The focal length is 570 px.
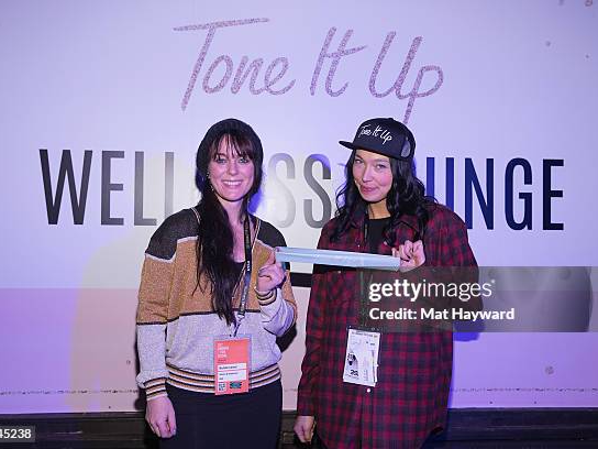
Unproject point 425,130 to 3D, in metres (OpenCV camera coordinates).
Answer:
(0.57, -0.42, 2.60)

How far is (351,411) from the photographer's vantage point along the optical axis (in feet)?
6.10

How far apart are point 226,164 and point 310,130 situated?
763 mm

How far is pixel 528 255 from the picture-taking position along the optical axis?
8.65 feet

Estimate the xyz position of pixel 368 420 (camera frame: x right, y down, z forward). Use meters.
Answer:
(0.22, 0.62, 1.83)

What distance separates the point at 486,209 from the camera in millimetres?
2624

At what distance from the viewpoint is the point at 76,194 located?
2446mm

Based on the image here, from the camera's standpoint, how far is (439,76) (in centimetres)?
260

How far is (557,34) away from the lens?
2.67m

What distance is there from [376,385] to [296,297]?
77 centimetres

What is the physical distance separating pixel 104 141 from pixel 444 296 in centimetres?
154

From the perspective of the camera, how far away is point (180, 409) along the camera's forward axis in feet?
5.92

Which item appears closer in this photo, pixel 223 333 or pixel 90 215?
pixel 223 333

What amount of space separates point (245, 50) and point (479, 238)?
4.42 ft

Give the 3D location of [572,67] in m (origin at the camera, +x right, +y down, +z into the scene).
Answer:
(1.27, -0.73, 2.68)

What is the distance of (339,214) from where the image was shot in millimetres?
2147

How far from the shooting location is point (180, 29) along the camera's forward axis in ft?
8.17

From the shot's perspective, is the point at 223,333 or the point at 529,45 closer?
the point at 223,333

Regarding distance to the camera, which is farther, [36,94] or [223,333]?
[36,94]

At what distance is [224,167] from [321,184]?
772 mm

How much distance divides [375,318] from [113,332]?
1.20 meters
